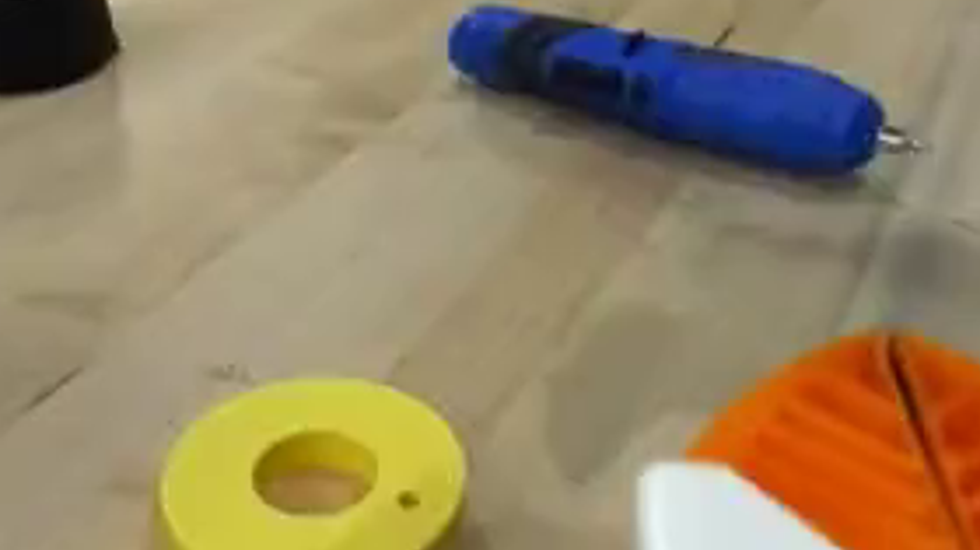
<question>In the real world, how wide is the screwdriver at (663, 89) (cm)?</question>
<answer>4.5</answer>
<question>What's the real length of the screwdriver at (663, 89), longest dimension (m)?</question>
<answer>0.206</answer>
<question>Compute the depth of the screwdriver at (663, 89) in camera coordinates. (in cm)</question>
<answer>56.6</answer>
